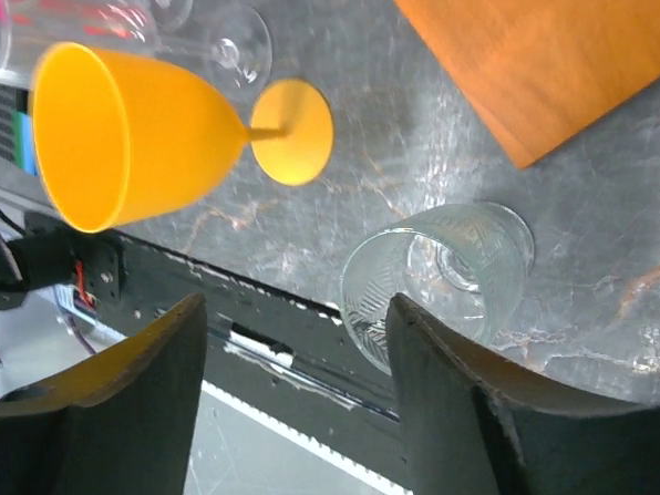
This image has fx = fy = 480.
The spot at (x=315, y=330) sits 37 centimetres from the camera.
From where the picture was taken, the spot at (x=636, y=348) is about 26 centimetres away.
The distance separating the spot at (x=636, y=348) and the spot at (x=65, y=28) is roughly 33 centimetres.
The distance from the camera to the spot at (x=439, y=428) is 10 centimetres.
